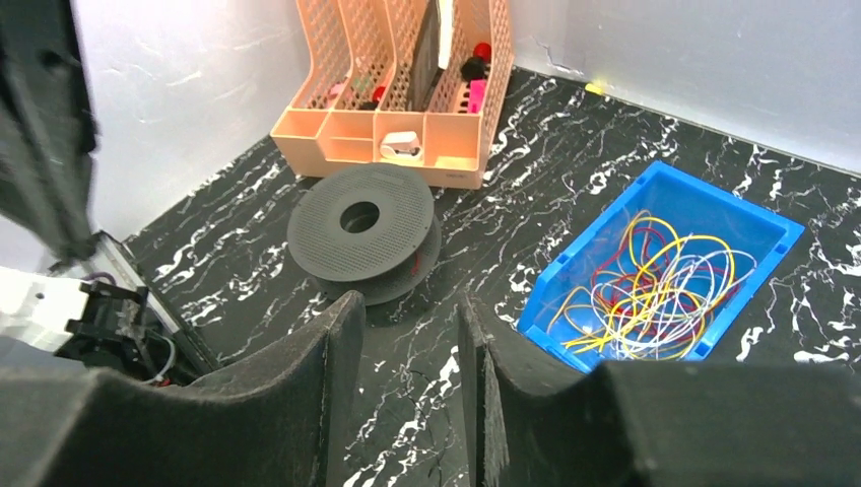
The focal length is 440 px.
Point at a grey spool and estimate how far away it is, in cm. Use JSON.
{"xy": [362, 227], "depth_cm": 60.6}
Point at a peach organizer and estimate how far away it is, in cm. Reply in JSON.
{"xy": [327, 134], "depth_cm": 68.4}
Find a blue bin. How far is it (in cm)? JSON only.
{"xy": [682, 200], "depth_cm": 48.1}
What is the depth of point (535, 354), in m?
0.089
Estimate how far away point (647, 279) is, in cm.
50.6
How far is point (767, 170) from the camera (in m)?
0.589
